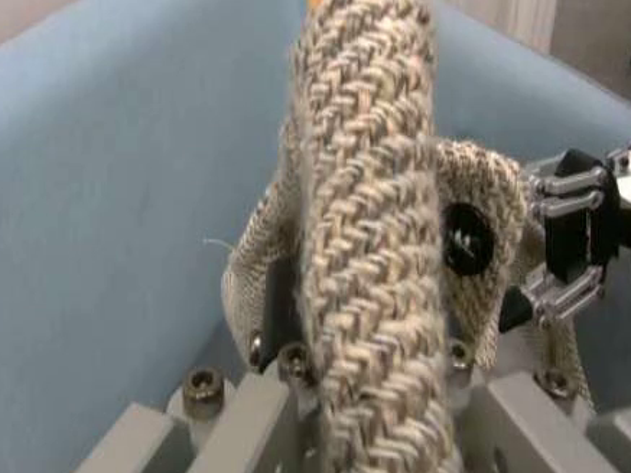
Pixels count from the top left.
Q: The point at (35, 329) is how far from the camera?
A: Its depth is about 469 mm.
Q: The point at (13, 307) is how far from the camera?
A: Its depth is about 445 mm.
Q: The point at (77, 250) is how far from the camera?
A: Its depth is about 500 mm.
Q: The point at (263, 124) is how far from the camera?
A: Its depth is about 767 mm.
Q: The point at (46, 131) is how far from the camera?
A: Its depth is about 456 mm.
Q: The point at (123, 247) is how far from the camera?
A: Its depth is about 555 mm.
Q: Checking: how far is the point at (571, 247) from my camera right now?
A: Looks like 386 mm.
Q: Estimate the real-world distance between the point at (77, 250) and the point at (13, 307).
A: Looks like 78 mm.
